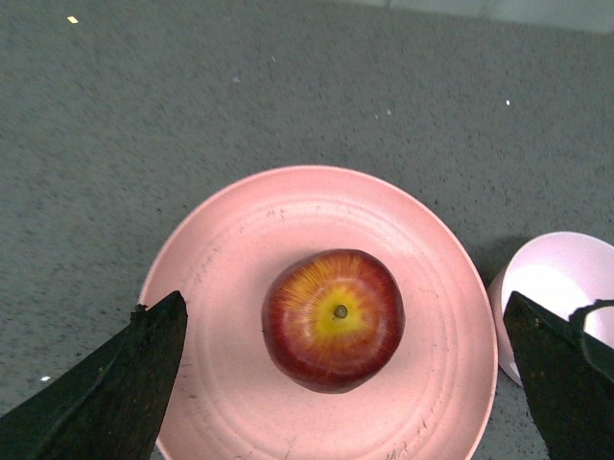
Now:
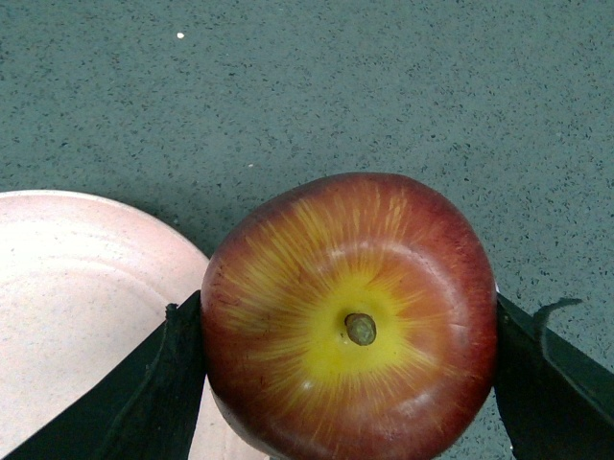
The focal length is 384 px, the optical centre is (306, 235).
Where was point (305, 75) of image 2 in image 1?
[520, 150]
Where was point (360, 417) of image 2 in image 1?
moved
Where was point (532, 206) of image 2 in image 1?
out of view
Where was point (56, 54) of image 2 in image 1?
[356, 91]
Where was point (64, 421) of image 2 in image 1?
on the gripper
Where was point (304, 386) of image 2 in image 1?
moved
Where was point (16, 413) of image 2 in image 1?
hidden
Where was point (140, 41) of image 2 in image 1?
[410, 97]
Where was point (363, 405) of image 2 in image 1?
moved
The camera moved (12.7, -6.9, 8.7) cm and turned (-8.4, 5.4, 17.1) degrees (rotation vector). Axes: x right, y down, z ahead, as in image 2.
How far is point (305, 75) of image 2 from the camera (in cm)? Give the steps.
Same point in image 1: (520, 150)
Lens distortion: small
With the camera's turn undone = (520, 150) rotated by (8.4, -5.4, -17.1) degrees = (443, 39)
Parallax in x = 443 - 305 = 138 px
Pixels from centre = 443 - 306 = 137 px
Depth = (focal length * move right - pixels from centre * move ahead) / parallax = (384 * 12.7 - 137 * 8.7) / 138 = (4876.8 - 1191.9) / 138 = 3684.9 / 138 = 26.7 cm
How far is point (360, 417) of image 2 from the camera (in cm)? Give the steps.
Same point in image 1: it moved, so can't triangulate
Depth by eye ~ 7.8 cm
